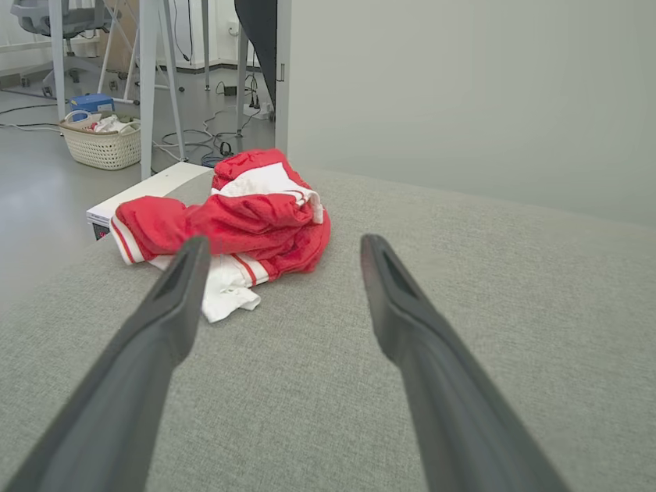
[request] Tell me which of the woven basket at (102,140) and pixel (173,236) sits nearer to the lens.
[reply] Pixel (173,236)
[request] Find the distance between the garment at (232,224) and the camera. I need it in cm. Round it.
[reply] 28 cm
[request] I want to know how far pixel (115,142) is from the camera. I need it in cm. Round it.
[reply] 123 cm
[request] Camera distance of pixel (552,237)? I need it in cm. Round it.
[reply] 42 cm
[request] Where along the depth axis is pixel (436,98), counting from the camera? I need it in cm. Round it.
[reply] 68 cm
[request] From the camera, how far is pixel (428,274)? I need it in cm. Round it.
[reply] 34 cm
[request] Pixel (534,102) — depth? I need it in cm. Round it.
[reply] 64 cm
